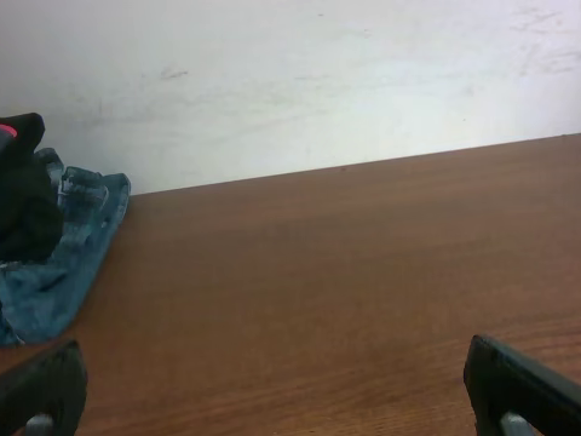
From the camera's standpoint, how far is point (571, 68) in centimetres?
64.8

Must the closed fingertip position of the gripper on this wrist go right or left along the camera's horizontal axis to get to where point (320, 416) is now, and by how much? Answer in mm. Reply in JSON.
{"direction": "right", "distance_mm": 24}

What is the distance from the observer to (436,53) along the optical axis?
0.60m

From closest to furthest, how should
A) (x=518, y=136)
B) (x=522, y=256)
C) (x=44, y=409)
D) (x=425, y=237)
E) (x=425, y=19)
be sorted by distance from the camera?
(x=44, y=409)
(x=522, y=256)
(x=425, y=237)
(x=425, y=19)
(x=518, y=136)

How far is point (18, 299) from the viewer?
1.081 feet

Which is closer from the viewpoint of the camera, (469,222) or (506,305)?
(506,305)

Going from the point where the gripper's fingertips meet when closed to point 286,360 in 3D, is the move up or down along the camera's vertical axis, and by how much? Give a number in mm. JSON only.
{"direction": "down", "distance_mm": 81}

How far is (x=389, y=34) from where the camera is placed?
572 millimetres

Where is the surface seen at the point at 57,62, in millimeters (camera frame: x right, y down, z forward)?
(-312, -208, 514)

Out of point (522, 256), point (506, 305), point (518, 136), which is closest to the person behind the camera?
point (506, 305)

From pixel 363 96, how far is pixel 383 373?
17.18 inches

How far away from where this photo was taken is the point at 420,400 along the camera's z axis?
27.9cm

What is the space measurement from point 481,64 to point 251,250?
466mm

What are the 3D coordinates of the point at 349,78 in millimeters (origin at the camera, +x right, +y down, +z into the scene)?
(87, -209, 592)

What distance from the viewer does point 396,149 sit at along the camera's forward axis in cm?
66.1

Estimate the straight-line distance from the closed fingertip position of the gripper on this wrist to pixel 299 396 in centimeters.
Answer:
21.6

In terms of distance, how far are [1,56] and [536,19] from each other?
0.76m

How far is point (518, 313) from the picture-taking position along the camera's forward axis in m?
0.34

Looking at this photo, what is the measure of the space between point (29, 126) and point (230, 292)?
280 millimetres

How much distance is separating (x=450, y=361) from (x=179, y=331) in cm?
23.1

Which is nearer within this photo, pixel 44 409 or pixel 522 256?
pixel 44 409

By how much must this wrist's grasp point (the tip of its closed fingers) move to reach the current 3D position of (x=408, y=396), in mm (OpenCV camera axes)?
(88, 94, 188)

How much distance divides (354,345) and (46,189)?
32.6 centimetres

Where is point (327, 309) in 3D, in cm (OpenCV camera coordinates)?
(3.4, 8.5, 36.7)

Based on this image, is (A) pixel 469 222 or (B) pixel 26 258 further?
(A) pixel 469 222

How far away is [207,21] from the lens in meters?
0.52

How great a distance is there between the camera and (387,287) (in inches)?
15.24
